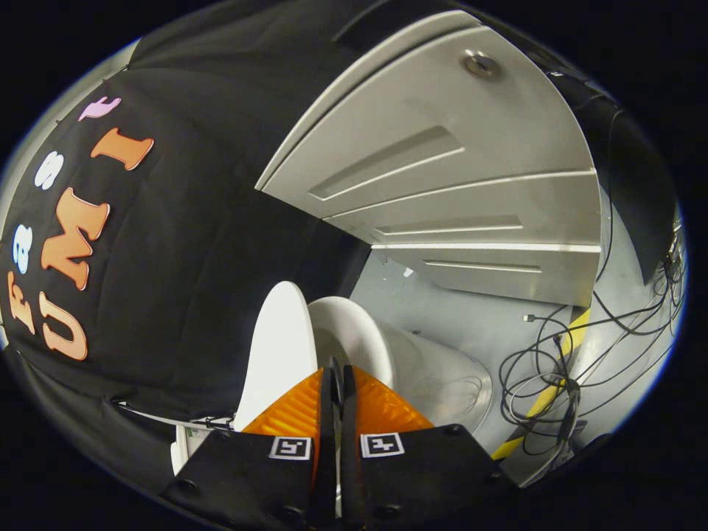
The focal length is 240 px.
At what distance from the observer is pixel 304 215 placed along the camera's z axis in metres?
1.244

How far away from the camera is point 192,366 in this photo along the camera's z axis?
3.316 ft

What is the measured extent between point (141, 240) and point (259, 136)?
2.687 feet

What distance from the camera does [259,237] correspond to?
111.5 centimetres

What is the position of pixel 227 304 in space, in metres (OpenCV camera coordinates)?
(-0.649, 0.229, 1.088)

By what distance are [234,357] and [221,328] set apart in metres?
0.253

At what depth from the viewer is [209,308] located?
102.9 cm

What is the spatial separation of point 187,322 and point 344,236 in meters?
1.061

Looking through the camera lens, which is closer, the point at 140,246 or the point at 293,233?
the point at 140,246

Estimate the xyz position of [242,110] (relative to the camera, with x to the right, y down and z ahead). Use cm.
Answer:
(-54.6, -91.5, 85.1)

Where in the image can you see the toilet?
(441, 375)

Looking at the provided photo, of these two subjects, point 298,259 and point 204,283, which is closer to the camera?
point 204,283

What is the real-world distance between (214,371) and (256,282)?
2.333ft

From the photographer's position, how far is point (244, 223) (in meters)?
1.049

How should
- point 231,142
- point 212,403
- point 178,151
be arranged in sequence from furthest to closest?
point 212,403 → point 231,142 → point 178,151

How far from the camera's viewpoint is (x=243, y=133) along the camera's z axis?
0.903 meters

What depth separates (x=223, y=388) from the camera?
46.01 inches

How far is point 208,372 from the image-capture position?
1.088m
